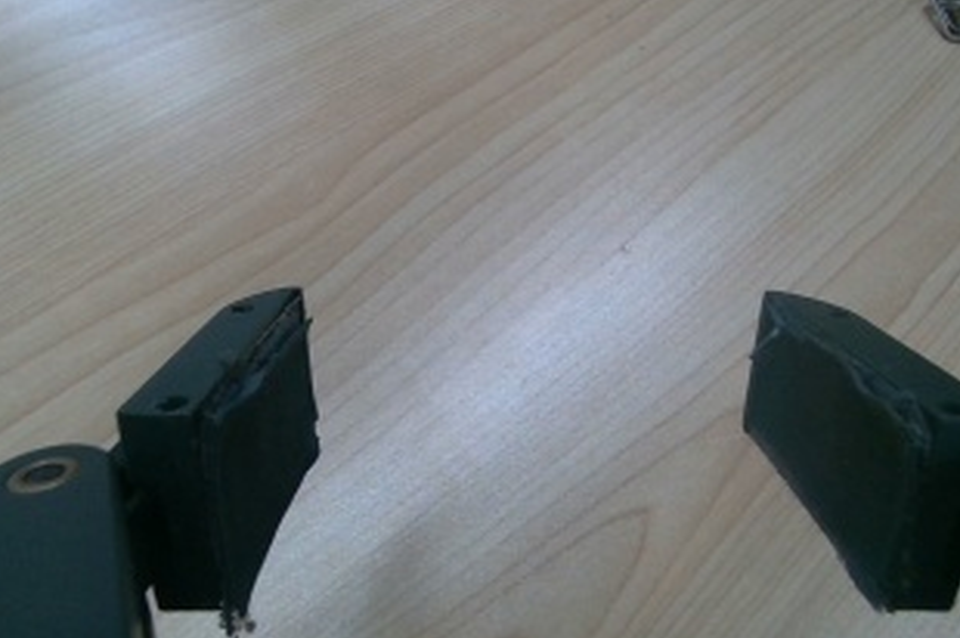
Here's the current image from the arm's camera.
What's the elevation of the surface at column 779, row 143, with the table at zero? Approximately 0.000 meters
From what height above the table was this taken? Approximately 0.152 meters
